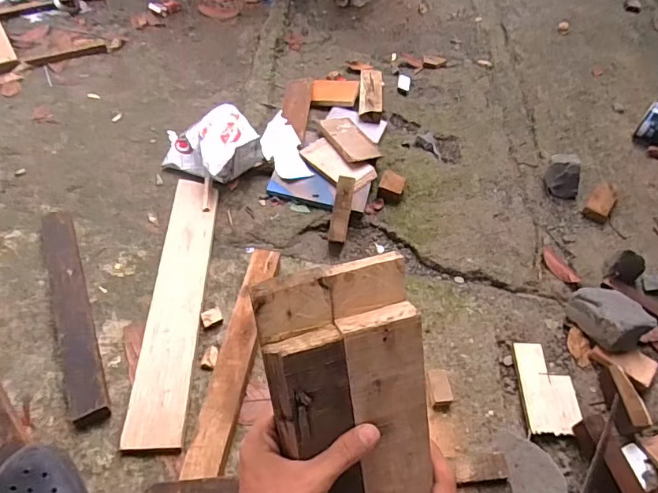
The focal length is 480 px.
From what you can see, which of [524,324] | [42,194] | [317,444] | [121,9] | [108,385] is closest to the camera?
[317,444]

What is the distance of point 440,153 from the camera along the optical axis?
52.98 inches

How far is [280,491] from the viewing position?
0.348m

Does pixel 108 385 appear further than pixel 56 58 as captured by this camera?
No

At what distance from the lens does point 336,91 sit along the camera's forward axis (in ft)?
4.728

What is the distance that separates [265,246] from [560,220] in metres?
0.737

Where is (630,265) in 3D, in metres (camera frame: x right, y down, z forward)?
(0.659, 0.041, 1.027)

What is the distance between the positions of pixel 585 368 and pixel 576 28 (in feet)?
4.565

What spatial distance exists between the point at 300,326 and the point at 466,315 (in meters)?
0.739

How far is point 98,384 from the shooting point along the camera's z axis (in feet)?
2.778

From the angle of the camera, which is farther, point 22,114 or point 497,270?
point 22,114

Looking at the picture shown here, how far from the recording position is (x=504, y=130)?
141.2 centimetres

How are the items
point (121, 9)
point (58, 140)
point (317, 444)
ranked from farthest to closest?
1. point (121, 9)
2. point (58, 140)
3. point (317, 444)

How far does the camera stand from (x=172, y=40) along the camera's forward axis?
64.29 inches

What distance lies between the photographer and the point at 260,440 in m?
0.376

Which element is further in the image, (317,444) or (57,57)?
(57,57)

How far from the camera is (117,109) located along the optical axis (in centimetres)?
137.6

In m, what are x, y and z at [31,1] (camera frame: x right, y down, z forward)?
(-1.030, -0.849, 1.680)

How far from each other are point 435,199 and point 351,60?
2.084 feet

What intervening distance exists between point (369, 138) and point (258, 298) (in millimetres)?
1054

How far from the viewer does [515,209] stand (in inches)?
47.87

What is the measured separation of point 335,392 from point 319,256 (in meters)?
0.781

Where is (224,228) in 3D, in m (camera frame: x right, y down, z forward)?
(-0.242, -0.041, 1.119)
